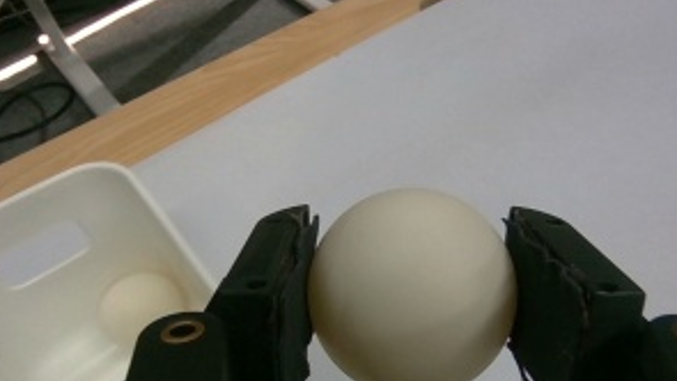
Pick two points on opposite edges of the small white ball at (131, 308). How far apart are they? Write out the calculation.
Actual span ≈ 4.0 cm
Opposite edges: (103, 329), (172, 280)
Span in the image = √((172 − 103)² + (329 − 280)²) = 85 px
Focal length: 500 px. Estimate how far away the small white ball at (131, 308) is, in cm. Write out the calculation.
Distance from the camera = focal length × actual span ÷ span in the image = 500 × 4.0 ÷ 85 = 23.5 cm
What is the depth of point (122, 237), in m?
0.242
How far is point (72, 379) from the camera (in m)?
0.253
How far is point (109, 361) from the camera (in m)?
0.259
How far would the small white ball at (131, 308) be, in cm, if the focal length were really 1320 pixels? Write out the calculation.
Distance from the camera = focal length × actual span ÷ span in the image = 1320 × 4.0 ÷ 85 = 62.1 cm
